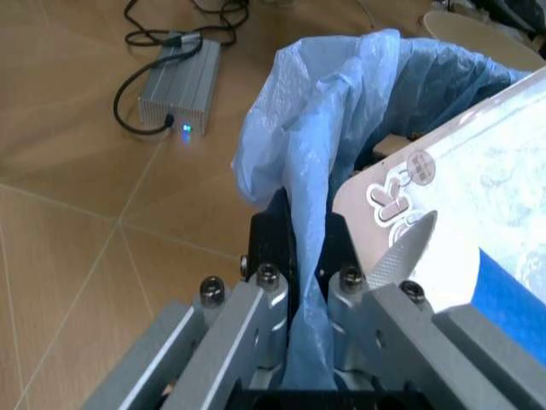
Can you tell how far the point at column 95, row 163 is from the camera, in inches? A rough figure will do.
19

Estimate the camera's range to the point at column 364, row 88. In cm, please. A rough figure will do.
13

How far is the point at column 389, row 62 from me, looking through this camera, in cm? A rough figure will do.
13

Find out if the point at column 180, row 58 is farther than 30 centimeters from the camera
yes

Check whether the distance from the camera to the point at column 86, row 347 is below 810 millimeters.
yes

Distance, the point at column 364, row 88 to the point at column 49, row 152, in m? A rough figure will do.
0.57

